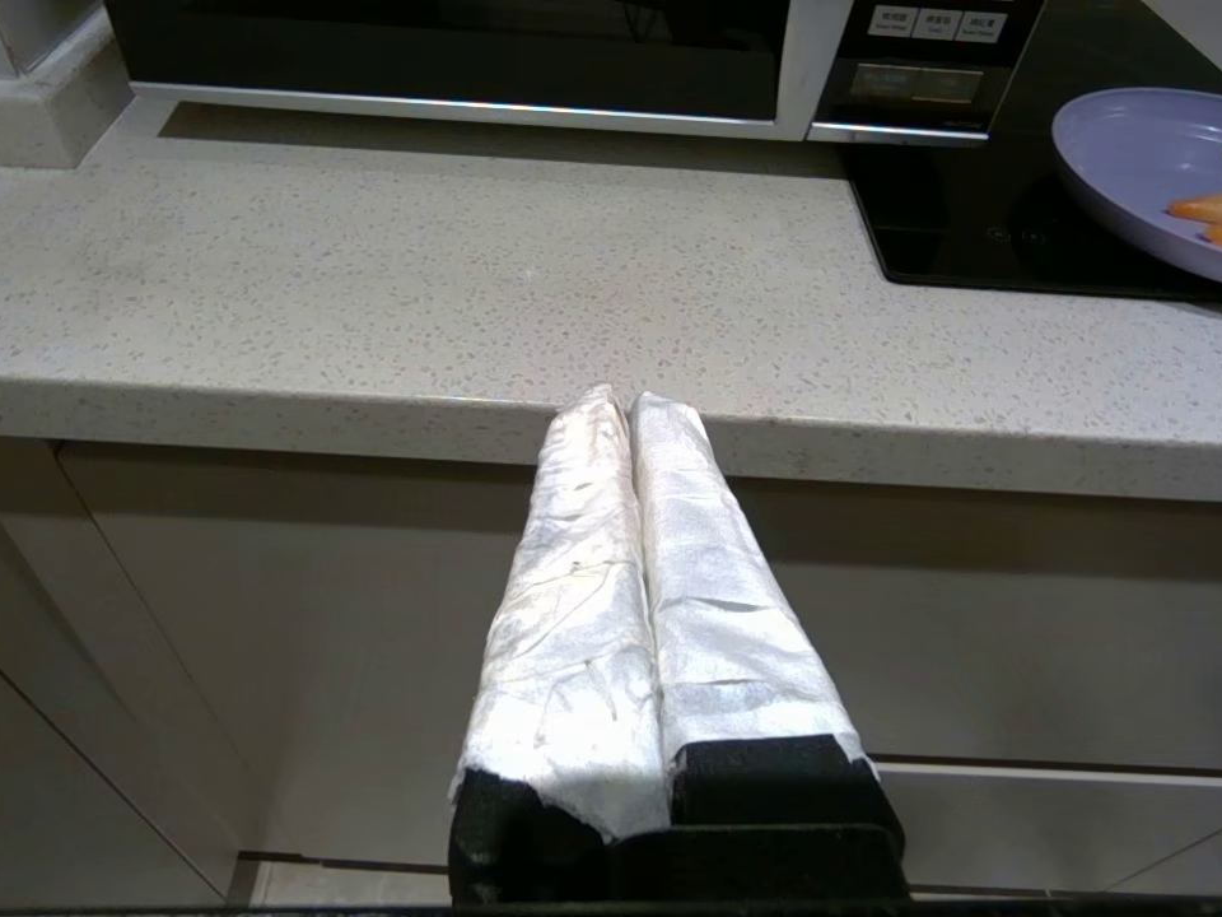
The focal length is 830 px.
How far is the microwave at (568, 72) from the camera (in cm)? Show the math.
True size ≈ 48.3 cm
Endpoints: (130, 72), (1015, 72)
Size in pixels = 1015 - 130 = 885 px
Distance from the camera = focal length · true size / size in pixels = 830 · 48.3 / 885 = 45.3 cm
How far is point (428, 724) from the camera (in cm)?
63.3
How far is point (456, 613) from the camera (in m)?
0.504
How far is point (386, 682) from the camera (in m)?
0.580
